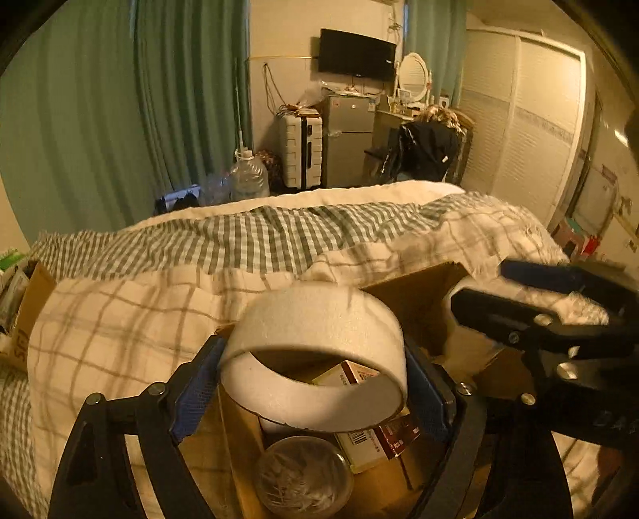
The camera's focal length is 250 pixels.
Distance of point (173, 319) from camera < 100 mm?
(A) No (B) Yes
A
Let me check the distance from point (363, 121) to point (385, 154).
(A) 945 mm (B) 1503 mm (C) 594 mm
C
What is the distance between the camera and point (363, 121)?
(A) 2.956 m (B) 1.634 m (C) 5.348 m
B
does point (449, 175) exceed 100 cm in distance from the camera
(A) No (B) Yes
B
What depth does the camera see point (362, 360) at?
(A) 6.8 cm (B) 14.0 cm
A
